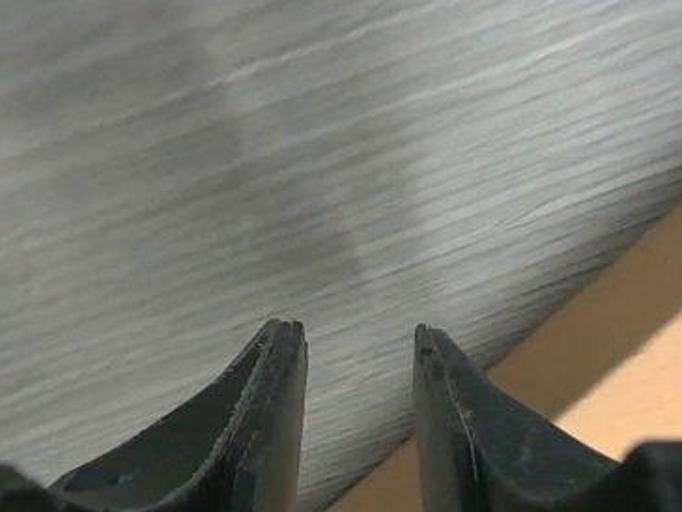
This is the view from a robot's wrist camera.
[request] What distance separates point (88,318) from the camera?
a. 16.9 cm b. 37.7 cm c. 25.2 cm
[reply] a. 16.9 cm
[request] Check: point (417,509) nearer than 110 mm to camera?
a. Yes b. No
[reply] b. No
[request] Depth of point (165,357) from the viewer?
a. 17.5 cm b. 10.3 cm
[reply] a. 17.5 cm
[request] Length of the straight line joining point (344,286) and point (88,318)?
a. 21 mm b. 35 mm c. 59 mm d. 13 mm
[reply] c. 59 mm
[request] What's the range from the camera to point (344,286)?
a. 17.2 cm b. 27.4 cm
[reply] a. 17.2 cm
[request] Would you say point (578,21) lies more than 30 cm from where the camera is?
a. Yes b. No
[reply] b. No
